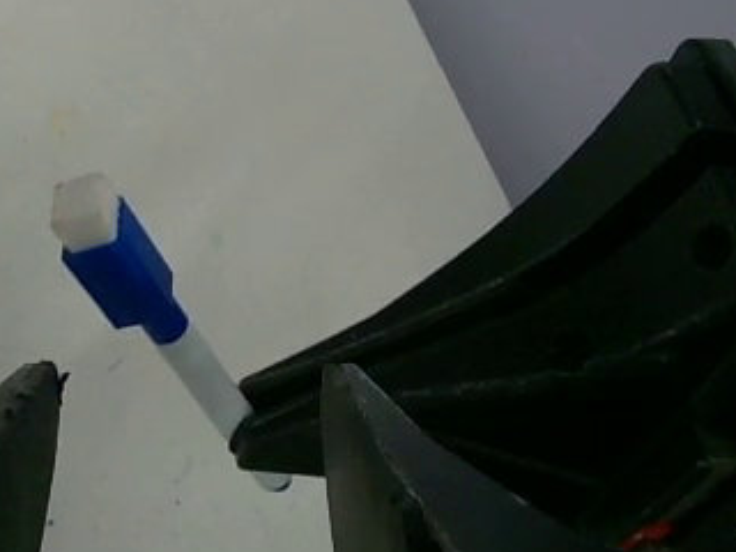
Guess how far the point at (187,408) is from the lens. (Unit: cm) About 40.4 cm
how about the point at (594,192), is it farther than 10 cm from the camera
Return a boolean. True
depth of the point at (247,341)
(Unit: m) About 0.447 m
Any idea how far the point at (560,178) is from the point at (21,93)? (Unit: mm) About 259 mm
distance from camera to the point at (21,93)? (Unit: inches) About 14.2 in
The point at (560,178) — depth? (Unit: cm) About 18.9 cm
